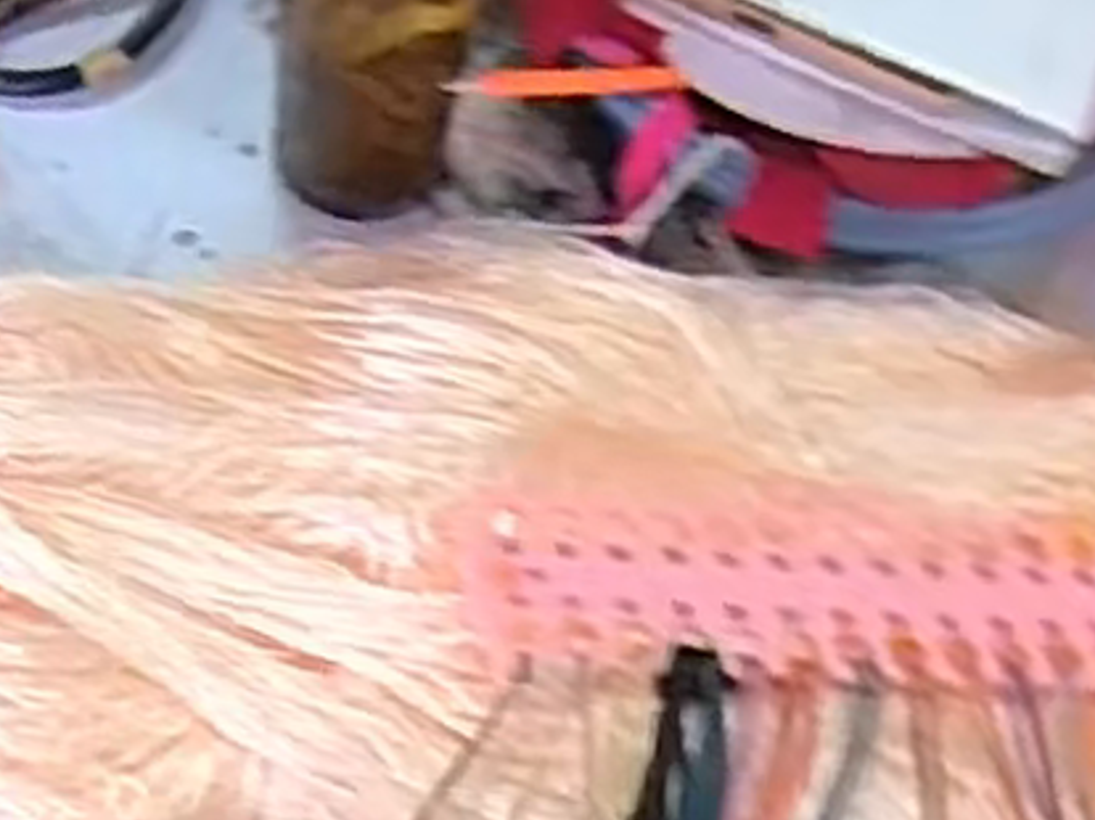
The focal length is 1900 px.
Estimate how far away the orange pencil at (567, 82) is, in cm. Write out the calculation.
Edge pixels: (449, 85), (685, 80)
Actual span parallel to the image plane ≈ 7.8 cm
Span in pixels = √((685 - 449)² + (85 - 80)²) = 236 px
Depth = focal length · actual span / span in pixels = 1900 · 7.8 / 236 = 62.8 cm
